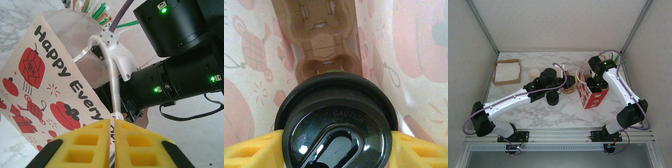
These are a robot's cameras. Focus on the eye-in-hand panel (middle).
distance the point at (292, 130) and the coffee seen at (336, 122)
2.5 cm

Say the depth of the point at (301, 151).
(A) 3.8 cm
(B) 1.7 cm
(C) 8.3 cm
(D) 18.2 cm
C

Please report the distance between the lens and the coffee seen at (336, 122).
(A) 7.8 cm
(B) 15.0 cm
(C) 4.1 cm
A

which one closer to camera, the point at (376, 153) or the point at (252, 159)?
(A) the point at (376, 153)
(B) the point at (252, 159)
B

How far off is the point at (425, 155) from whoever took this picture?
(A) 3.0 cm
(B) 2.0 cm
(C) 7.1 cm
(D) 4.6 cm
C

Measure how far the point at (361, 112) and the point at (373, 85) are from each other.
2.1 cm

